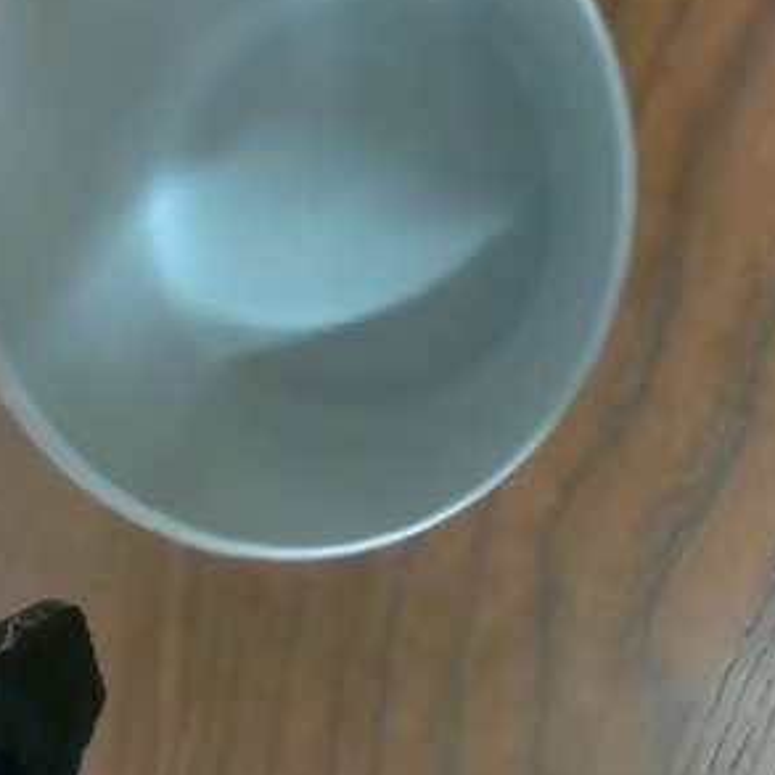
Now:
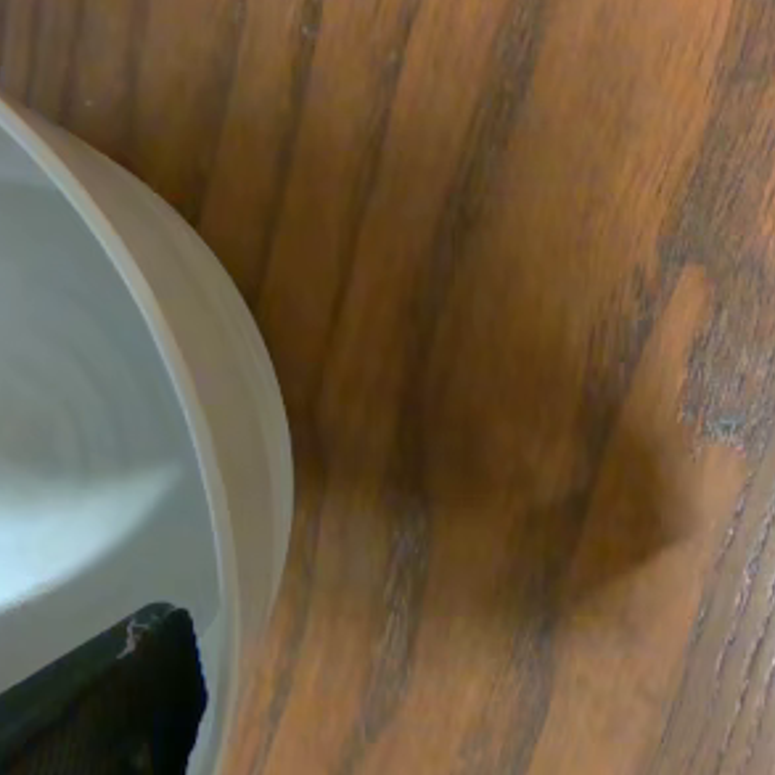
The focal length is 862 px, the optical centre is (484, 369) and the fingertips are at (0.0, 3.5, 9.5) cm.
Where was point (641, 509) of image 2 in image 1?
out of view
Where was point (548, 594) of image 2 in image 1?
[758, 355]
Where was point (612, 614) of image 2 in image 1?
out of view
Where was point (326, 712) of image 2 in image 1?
[567, 436]
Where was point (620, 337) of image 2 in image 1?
out of view
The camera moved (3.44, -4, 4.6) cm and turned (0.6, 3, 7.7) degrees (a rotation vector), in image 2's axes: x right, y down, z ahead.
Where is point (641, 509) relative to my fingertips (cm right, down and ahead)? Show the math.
Match in image 1: out of view, so can't triangulate
Depth ≈ 12.0 cm
Right of the camera = (x - centre x) · depth / focal length = (641 - 484) · 12.0 / 862 = 2.2 cm
Down from the camera = (y - centre y) · depth / focal length = (509 - 369) · 12.0 / 862 = 1.9 cm
From the fingertips = (right, down, depth) - fingertips = (2.2, 1.9, 12.0) - (0.0, 3.5, 9.5) = (2.2, -1.6, 2.5) cm
Between the fingers? no
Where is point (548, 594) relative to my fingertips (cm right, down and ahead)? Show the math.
Match in image 1: (758, 355)
Lens distortion: small
With the camera's turn undone = (758, 355) rotated by (-0.6, -3, -7.7) degrees = (705, 331)
Shift in y = 331 - 594 = -263 px
Pixels from centre = 331 - 369 = -38 px
Depth = (focal length · move down - pixels from centre · move ahead) / shift = (862 · (-4) - (-38) · 4.6) / (-263) = (-3448 - (-174.8)) / (-263) = -3273.2 / (-263) = 12.4 cm
Right of the camera = (x - centre x) · depth / focal length = (548 - 484) · 12.4 / 862 = 0.9 cm
Down from the camera = (y - centre y) · depth / focal length = (594 - 369) · 12.4 / 862 = 3.2 cm
From the fingertips = (right, down, depth) - fingertips = (0.9, 3.2, 12.4) - (0.0, 3.5, 9.5) = (0.9, -0.3, 2.9) cm
Between the fingers? no
